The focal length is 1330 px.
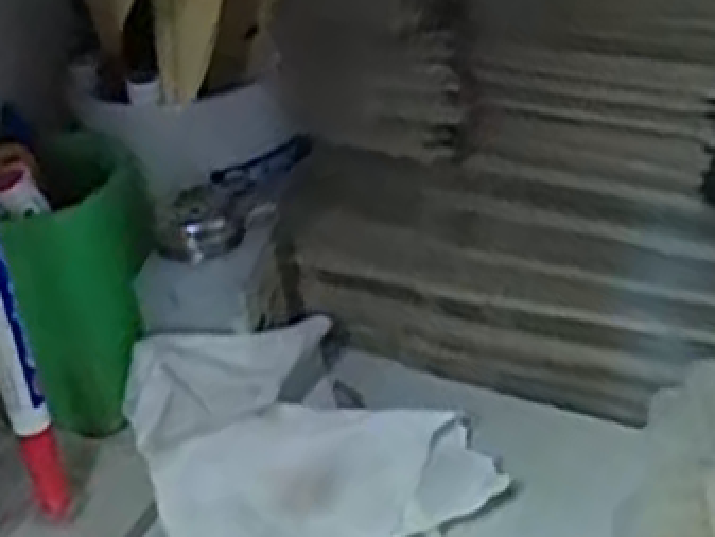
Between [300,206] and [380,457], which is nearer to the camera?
[380,457]

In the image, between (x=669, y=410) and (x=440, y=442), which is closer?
(x=669, y=410)

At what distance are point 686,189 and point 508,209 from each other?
0.083 meters

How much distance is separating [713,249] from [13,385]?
0.286 m

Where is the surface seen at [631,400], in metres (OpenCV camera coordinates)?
(0.119, 0.057, 0.580)

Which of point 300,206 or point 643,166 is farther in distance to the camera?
point 300,206

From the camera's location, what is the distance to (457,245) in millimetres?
595

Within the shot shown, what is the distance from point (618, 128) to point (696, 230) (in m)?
0.052

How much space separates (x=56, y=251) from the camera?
1.888ft

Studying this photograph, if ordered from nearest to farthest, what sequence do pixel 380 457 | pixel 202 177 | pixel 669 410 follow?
pixel 669 410, pixel 380 457, pixel 202 177

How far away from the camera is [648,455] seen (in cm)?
51.7

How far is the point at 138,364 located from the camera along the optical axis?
58.2cm

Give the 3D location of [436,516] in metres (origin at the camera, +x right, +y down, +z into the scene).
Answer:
(0.032, 0.102, 0.545)

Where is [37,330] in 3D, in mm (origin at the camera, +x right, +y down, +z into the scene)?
(-141, 27, 587)

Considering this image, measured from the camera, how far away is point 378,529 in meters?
0.542

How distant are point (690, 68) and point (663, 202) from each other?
2.47 inches

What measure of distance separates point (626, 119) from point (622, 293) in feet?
0.262

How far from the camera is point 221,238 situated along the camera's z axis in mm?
581

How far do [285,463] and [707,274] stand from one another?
0.190 meters

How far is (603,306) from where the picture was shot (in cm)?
57.1

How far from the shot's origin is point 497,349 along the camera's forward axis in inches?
23.85

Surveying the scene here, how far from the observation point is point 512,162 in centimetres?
56.7

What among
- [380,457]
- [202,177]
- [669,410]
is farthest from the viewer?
[202,177]
